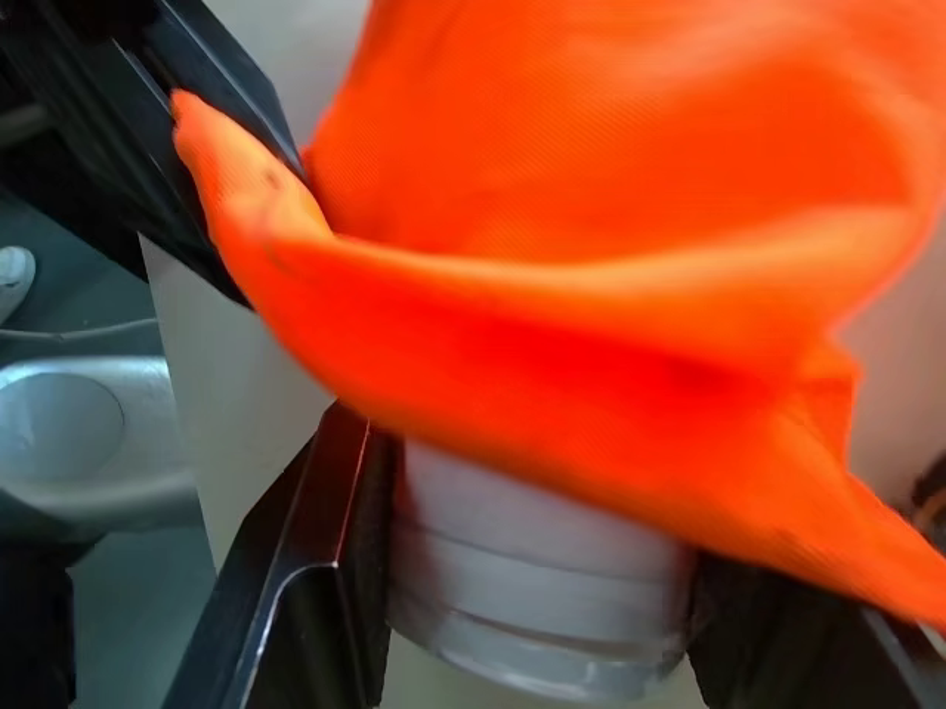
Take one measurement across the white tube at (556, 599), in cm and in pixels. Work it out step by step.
Physical size ~ 3.7 cm
Opposite edges: (392, 539), (683, 646)
Size in the image = sqrt((683 - 392)**2 + (646 - 539)**2) = 310 px
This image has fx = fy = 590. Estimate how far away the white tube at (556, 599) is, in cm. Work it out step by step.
Depth = focal length * physical size / size in the image = 590 * 3.7 / 310 = 7.0 cm
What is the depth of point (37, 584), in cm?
24.7
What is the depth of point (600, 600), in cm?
6.4
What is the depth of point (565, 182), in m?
0.063
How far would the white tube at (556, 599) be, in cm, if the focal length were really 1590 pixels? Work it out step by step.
Depth = focal length * physical size / size in the image = 1590 * 3.7 / 310 = 19.0 cm
